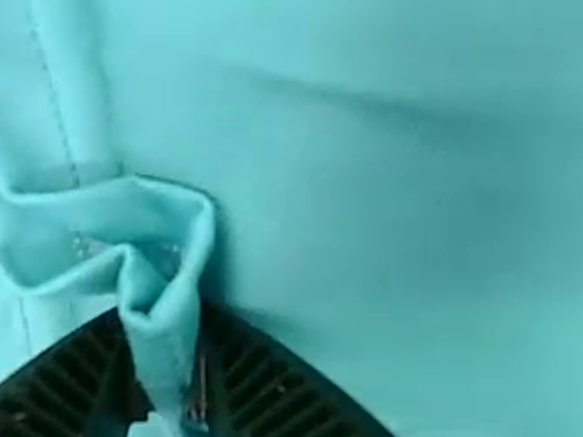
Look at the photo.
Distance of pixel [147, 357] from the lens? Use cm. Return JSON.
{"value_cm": 11.3}

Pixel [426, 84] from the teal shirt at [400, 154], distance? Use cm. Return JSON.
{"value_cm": 1.1}

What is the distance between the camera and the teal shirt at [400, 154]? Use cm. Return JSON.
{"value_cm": 11.0}

